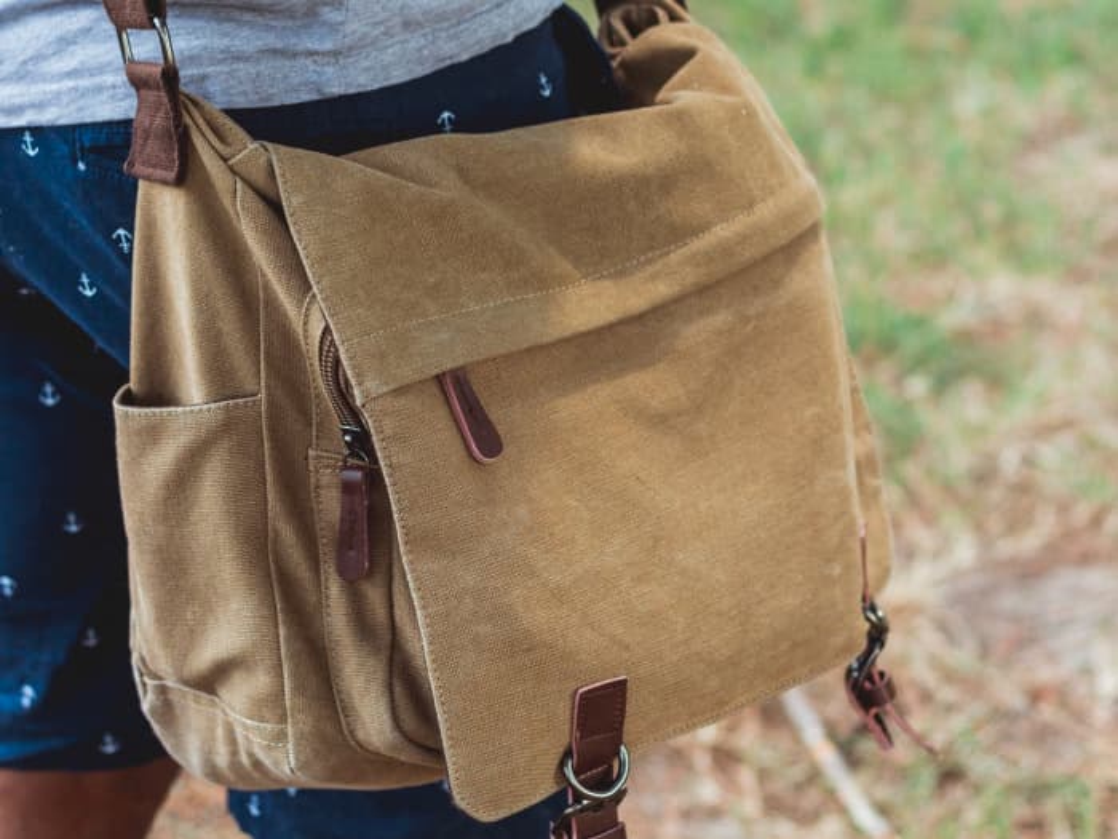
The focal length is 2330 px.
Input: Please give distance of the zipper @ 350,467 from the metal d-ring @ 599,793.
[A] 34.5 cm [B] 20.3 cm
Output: [B]
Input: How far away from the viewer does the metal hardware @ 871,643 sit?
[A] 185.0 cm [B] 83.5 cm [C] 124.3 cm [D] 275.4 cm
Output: [C]
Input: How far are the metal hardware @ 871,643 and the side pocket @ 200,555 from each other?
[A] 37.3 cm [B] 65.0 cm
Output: [A]
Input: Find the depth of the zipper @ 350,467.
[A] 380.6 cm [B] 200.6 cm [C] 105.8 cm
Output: [C]
